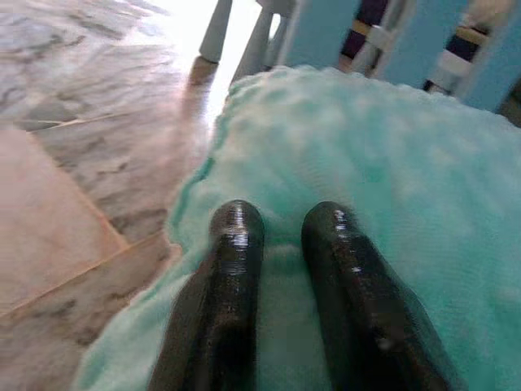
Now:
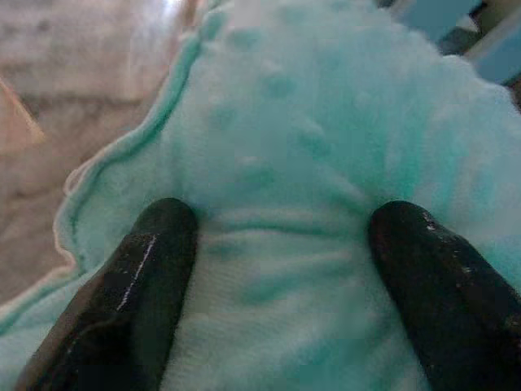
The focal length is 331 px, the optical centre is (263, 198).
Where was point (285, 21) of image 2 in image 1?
[277, 86]
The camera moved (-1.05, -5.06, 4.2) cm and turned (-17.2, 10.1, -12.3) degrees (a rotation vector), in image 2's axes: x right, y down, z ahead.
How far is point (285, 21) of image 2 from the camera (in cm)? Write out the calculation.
In image 1: (277, 86)
Lens distortion: small
With the camera's turn undone = (277, 86) rotated by (17.2, -10.1, 12.3) degrees = (255, -41)
Shift in y = -41 − 21 = -62 px
Pixels from centre = -41 − 198 = -239 px
Depth = (focal length × move down − pixels from centre × move ahead) ÷ shift = (331 × (-5.06) − (-239) × 4.2) ÷ (-62) = (-1674.86 − (-1003.8)) ÷ (-62) = -671.06 ÷ (-62) = 10.8 cm
